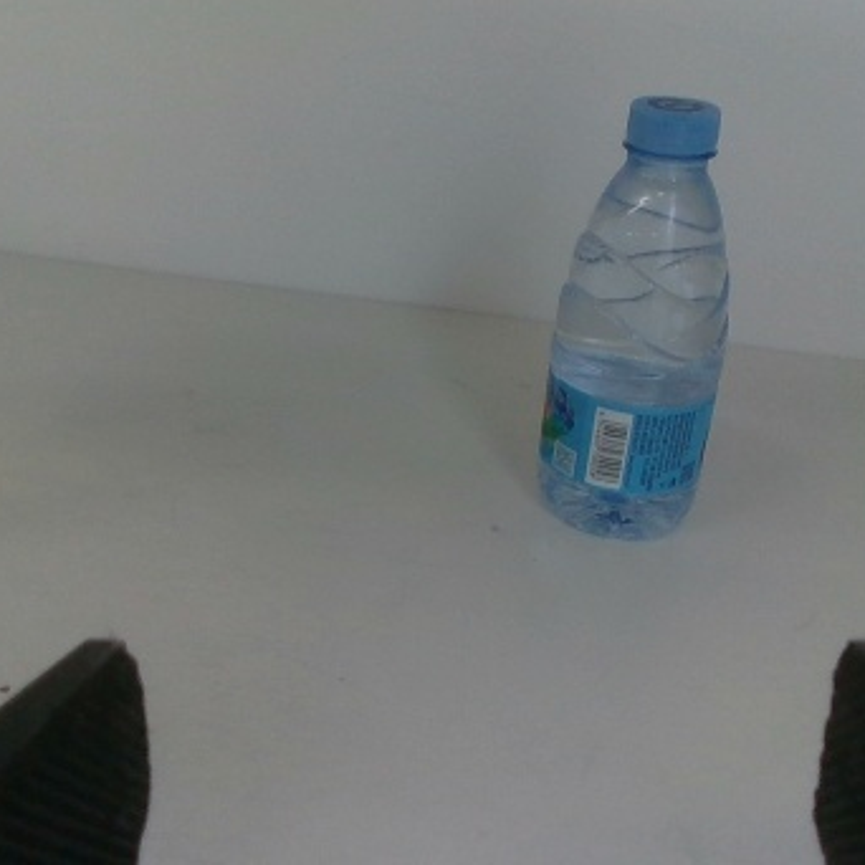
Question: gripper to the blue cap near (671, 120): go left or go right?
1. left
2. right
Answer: 2

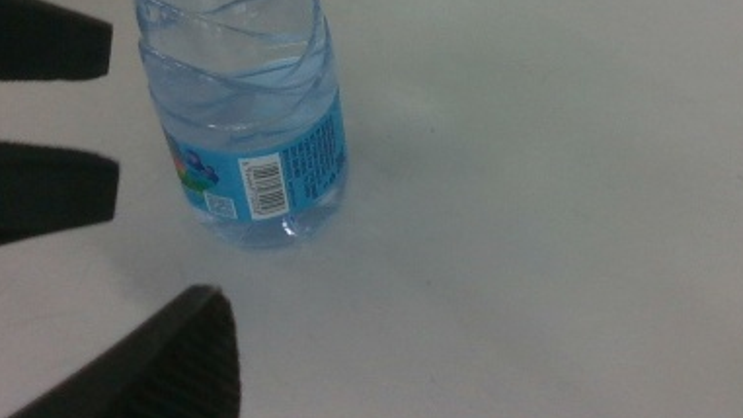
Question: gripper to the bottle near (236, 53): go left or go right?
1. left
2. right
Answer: 1

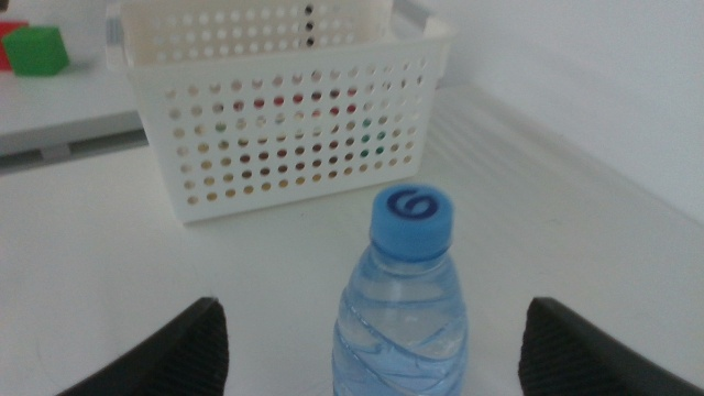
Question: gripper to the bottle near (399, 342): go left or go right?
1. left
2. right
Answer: 2

